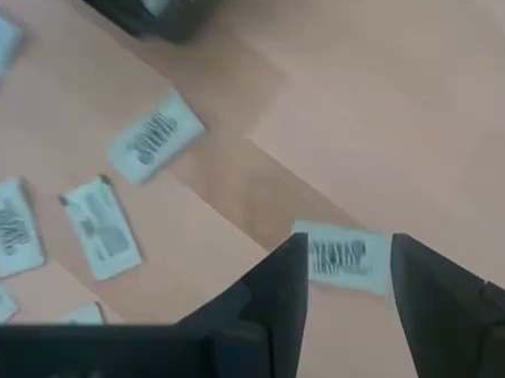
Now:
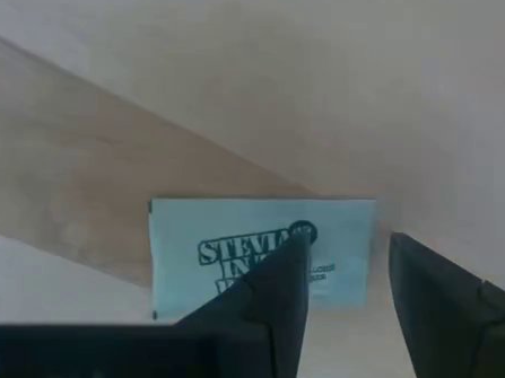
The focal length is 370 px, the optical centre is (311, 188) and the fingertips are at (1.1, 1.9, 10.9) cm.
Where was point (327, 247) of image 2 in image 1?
[369, 257]
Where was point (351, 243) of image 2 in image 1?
[381, 256]
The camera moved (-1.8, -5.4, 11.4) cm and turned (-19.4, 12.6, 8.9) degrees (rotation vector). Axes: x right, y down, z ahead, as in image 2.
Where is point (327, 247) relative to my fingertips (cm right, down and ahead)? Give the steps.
Match in image 1: (369, 257)
Lens distortion: small
With the camera's turn undone = (369, 257) rotated by (19.4, -12.6, -8.9) degrees = (287, 127)
Shift in y = 127 - 247 = -120 px
Pixels from centre = 127 - 188 = -61 px
Depth = (focal length * move down - pixels from centre * move ahead) / shift = (370 * (-5.4) - (-61) * 11.4) / (-120) = (-1998 - (-695.4)) / (-120) = -1302.6 / (-120) = 10.9 cm
Right of the camera = (x - centre x) * depth / focal length = (327 - 311) * 10.9 / 370 = 0.5 cm
Down from the camera = (y - centre y) * depth / focal length = (247 - 188) * 10.9 / 370 = 1.7 cm
Offset = (right, down, depth) - fingertips = (0.5, 1.7, 10.9) - (1.1, 1.9, 10.9) = (-0.6, -0.2, 0.0) cm
Would the fingertips close on that exact spot? yes
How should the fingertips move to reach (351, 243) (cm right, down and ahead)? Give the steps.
Match in image 1: (381, 256)
Lens distortion: small
With the camera's turn undone = (381, 256) rotated by (19.4, -12.6, -8.9) degrees = (298, 124)
Shift in y = 124 - 243 = -119 px
Pixels from centre = 124 - 188 = -64 px
Depth = (focal length * move down - pixels from centre * move ahead) / shift = (370 * (-5.4) - (-64) * 11.4) / (-119) = (-1998 - (-729.6)) / (-119) = -1268.4 / (-119) = 10.7 cm
Right of the camera = (x - centre x) * depth / focal length = (351 - 311) * 10.7 / 370 = 1.2 cm
Down from the camera = (y - centre y) * depth / focal length = (243 - 188) * 10.7 / 370 = 1.6 cm
Offset = (right, down, depth) - fingertips = (1.2, 1.6, 10.7) - (1.1, 1.9, 10.9) = (0.1, -0.3, -0.2) cm
Would the fingertips close on that exact spot? yes
